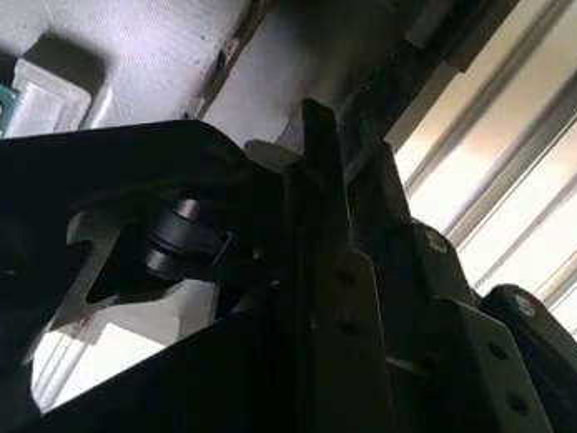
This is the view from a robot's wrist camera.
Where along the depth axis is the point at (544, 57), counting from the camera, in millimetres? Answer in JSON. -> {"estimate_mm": 161}
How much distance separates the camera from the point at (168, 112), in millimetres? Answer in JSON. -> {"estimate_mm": 161}
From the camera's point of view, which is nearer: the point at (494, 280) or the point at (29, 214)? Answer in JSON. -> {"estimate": "point at (29, 214)"}
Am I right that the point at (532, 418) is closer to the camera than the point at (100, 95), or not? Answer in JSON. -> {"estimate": true}
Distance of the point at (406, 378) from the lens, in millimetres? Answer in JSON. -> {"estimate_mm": 89}
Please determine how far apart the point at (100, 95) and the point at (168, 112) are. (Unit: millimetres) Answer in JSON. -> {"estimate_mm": 17}
